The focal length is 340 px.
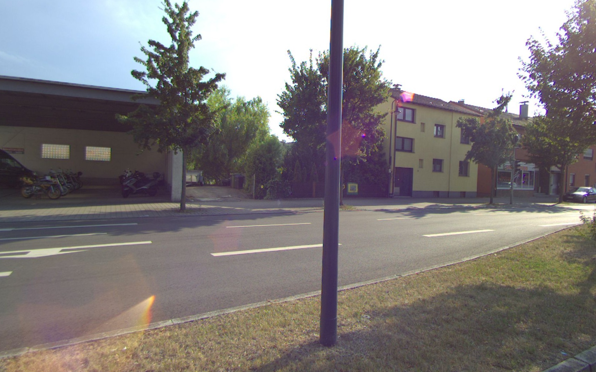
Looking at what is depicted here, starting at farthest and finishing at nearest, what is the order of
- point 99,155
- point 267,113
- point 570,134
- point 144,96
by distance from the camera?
point 99,155 > point 267,113 > point 144,96 > point 570,134

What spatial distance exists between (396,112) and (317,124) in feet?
36.5

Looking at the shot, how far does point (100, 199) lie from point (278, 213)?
8.96 metres

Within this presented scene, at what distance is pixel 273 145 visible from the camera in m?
25.7

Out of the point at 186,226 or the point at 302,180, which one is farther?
the point at 302,180

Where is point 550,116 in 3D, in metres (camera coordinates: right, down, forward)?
(5.50, -1.46, 7.32)

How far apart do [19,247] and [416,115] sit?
2533cm

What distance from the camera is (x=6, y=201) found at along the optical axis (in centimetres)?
1453

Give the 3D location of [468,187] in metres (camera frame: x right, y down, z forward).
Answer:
(15.28, 0.17, 30.38)

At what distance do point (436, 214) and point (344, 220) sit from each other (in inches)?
196

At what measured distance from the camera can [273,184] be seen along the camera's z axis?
20704mm

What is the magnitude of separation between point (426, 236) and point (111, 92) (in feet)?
49.3

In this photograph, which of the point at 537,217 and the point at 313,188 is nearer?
the point at 537,217

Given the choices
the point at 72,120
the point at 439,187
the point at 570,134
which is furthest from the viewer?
the point at 439,187

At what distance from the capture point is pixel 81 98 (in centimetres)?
1889

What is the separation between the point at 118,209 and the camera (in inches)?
532

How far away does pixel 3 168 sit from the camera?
23.0 metres

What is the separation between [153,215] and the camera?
40.9ft

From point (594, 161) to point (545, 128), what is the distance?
4753 cm

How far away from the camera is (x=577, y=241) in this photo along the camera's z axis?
7.84m

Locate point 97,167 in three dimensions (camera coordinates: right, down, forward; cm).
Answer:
(-1891, -167, 3250)

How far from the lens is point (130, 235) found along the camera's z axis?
8.24m
